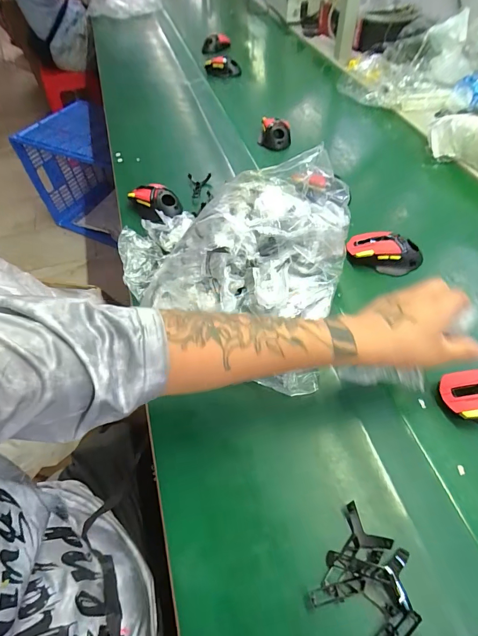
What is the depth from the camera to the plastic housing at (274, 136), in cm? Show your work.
Edges: (274, 117), (274, 151)
Actual size across the view ≈ 7.7 cm
Apparent size = 151 − 117 = 34 px
Focal length ≈ 350 px
Depth = focal length × actual size / apparent size = 350 × 7.7 / 34 = 79.3 cm
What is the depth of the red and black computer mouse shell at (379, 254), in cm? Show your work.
Edges: (348, 240), (421, 264)
Actual size across the view ≈ 12.3 cm
Apparent size = √((421 − 348)² + (264 − 240)²) = 77 px
Depth = focal length × actual size / apparent size = 350 × 12.3 / 77 = 55.9 cm
